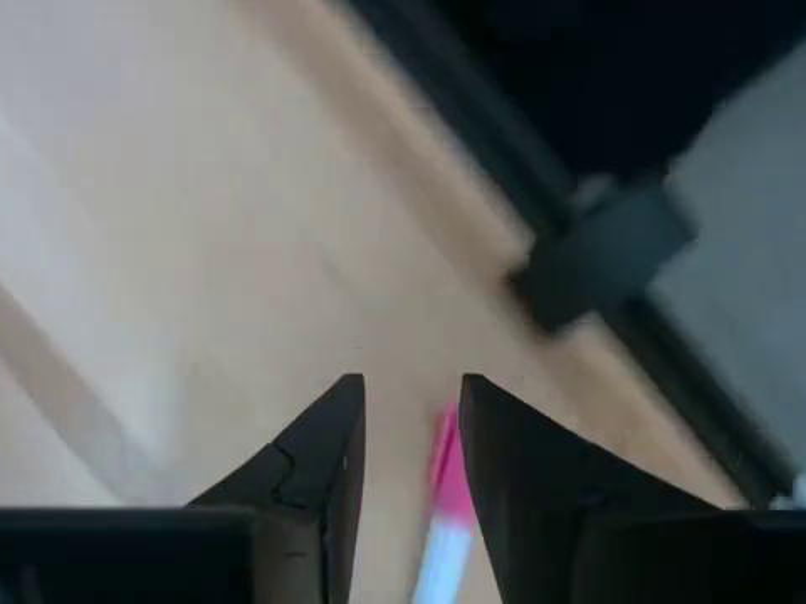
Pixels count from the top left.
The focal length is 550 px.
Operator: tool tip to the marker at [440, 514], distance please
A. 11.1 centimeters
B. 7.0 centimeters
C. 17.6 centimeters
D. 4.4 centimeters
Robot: B
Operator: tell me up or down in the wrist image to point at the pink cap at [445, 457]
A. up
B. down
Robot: B
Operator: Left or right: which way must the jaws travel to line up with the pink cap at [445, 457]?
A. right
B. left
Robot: A
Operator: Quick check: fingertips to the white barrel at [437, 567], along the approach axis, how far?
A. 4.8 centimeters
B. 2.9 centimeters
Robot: B
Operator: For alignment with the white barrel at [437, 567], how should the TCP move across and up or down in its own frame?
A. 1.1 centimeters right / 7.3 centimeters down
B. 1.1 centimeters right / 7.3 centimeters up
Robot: A
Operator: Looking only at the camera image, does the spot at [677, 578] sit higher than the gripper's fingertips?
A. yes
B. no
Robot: B
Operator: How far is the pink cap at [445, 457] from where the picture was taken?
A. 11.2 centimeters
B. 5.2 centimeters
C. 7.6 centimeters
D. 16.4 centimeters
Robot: D
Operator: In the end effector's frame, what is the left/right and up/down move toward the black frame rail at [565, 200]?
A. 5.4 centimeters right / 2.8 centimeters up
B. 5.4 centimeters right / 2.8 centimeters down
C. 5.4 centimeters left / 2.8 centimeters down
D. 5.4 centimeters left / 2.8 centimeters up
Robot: A
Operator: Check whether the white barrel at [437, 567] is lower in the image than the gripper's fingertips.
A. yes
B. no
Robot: A
